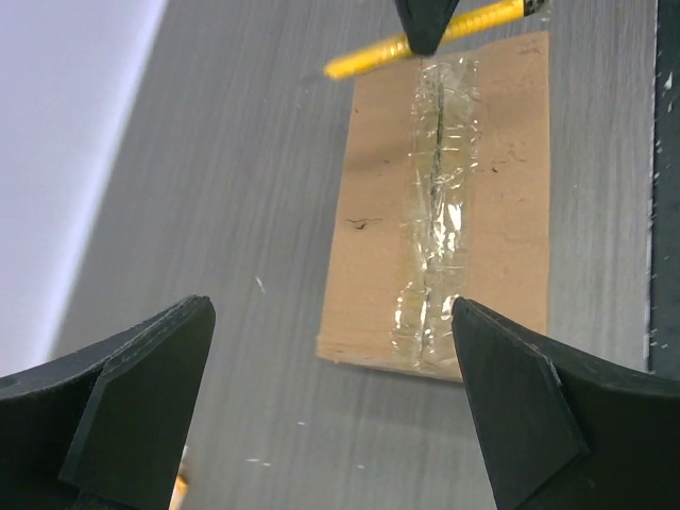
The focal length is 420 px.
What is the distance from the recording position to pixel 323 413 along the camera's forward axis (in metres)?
0.41

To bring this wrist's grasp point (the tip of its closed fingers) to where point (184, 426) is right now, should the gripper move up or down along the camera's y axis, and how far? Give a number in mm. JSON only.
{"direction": "down", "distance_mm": 32}

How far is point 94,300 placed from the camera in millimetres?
585

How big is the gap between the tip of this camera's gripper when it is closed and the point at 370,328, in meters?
0.17

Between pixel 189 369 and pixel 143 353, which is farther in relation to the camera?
pixel 189 369

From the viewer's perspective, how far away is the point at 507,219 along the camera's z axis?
0.29 m

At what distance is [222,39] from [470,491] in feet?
2.20

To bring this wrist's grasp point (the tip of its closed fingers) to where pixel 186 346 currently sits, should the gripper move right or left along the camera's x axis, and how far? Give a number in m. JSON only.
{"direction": "left", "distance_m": 0.043}

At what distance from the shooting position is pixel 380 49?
227 mm

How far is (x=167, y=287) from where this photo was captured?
0.54 m

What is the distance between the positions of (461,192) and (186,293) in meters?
0.37

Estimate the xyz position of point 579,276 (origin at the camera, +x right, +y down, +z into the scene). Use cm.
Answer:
(20.6, 1.7, 35.8)

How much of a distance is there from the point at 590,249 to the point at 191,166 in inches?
19.52

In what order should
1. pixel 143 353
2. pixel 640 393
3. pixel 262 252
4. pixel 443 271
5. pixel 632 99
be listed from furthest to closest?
1. pixel 262 252
2. pixel 632 99
3. pixel 443 271
4. pixel 143 353
5. pixel 640 393

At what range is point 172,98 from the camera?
2.107 feet

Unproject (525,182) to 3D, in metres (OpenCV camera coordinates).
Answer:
(0.131, -0.053, 0.296)

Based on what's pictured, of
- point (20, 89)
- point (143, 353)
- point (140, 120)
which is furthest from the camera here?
point (140, 120)

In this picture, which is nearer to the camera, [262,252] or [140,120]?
[262,252]

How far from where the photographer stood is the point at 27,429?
0.201 ft

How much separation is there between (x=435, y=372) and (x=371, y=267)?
0.09 metres

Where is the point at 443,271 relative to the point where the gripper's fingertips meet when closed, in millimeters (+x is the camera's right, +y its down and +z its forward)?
(77, -8, 152)

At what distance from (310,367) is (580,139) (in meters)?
0.34

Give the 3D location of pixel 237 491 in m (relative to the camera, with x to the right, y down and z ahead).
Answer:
(-0.106, 0.240, 0.424)

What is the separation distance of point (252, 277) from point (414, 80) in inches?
10.93

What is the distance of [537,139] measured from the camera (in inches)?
11.85

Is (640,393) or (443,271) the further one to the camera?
(443,271)

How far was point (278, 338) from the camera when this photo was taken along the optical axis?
0.46 m
